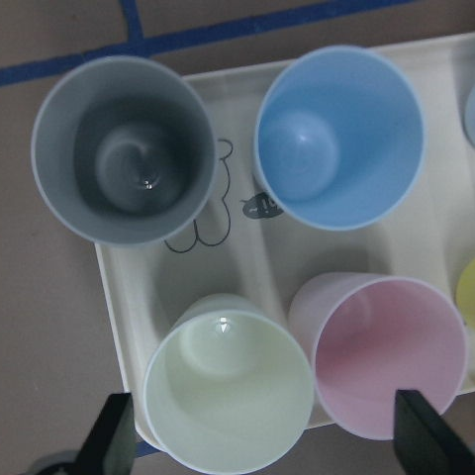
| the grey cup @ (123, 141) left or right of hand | left |
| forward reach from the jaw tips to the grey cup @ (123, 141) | 114 millimetres |
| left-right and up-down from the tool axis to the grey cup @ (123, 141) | left: 72 millimetres / up: 101 millimetres |
